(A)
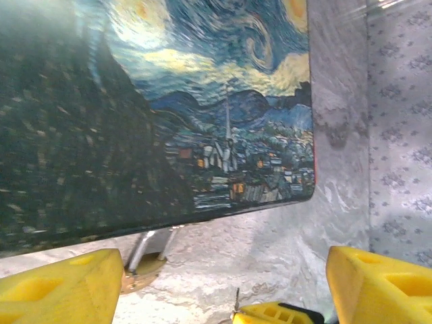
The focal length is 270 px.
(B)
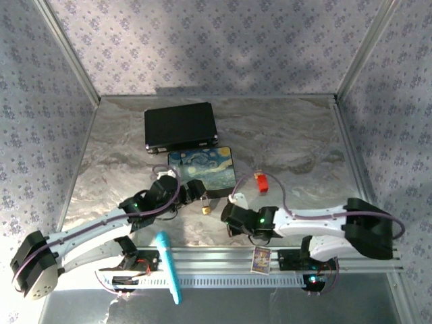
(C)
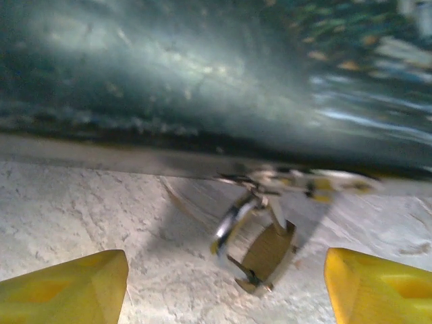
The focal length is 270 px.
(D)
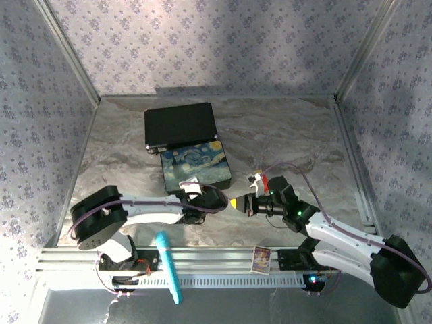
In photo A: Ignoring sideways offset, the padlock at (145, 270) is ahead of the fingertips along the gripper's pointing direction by 2 inches.
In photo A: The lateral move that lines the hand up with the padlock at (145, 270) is 2 inches left.
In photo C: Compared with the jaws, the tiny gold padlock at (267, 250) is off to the right.
